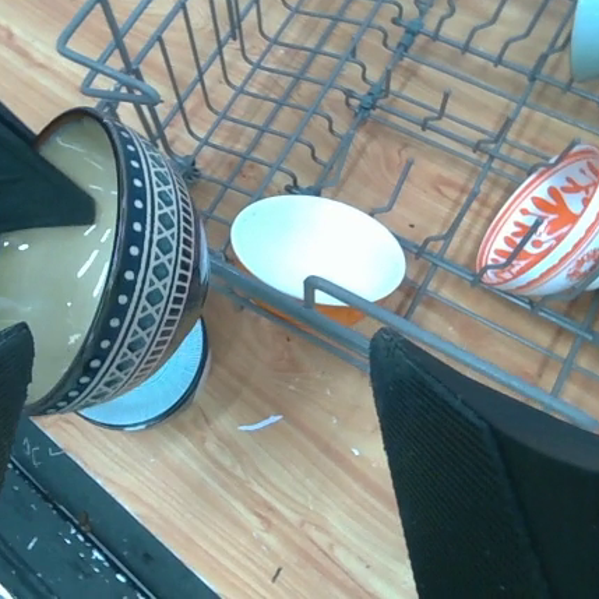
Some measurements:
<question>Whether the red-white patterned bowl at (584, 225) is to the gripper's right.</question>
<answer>Yes</answer>
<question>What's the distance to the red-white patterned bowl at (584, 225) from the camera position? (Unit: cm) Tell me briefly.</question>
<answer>35.7 centimeters.</answer>
